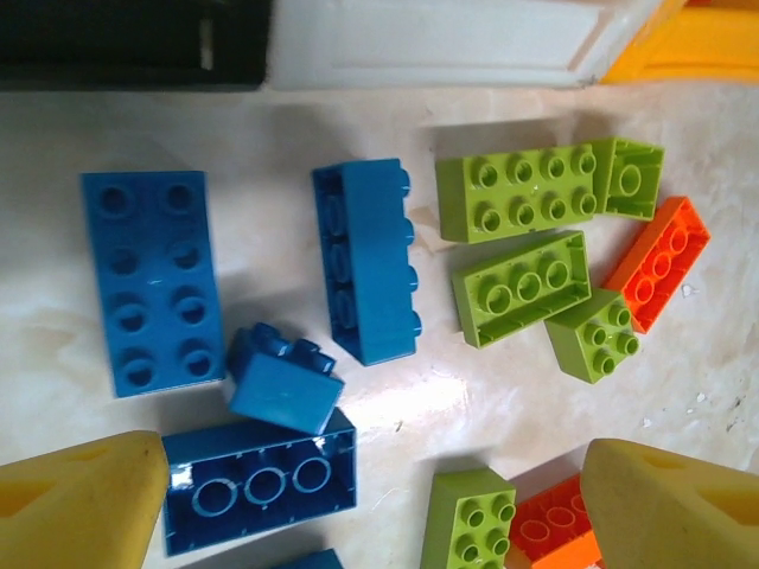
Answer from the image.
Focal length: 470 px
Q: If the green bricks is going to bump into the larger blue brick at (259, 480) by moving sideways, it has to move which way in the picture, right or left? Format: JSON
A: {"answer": "left"}
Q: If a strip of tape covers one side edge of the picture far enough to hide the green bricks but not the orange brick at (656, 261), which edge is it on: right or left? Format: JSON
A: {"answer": "left"}
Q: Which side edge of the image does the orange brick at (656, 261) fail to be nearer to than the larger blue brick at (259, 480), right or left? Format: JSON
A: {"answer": "left"}
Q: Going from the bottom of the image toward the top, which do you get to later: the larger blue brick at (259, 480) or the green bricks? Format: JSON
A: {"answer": "the green bricks"}
